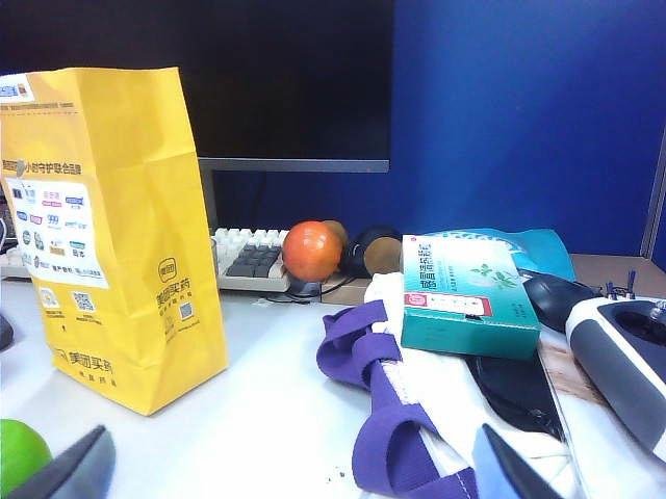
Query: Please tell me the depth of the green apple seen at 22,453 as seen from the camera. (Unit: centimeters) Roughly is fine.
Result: Roughly 29 centimeters.
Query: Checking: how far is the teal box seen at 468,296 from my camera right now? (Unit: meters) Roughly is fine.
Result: Roughly 0.41 meters.
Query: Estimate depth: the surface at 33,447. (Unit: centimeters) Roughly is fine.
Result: Roughly 30 centimeters.
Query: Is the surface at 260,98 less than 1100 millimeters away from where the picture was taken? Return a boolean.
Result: True
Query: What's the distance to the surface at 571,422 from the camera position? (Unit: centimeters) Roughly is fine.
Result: Roughly 33 centimeters.
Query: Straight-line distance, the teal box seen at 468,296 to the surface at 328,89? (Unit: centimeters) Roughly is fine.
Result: Roughly 31 centimeters.
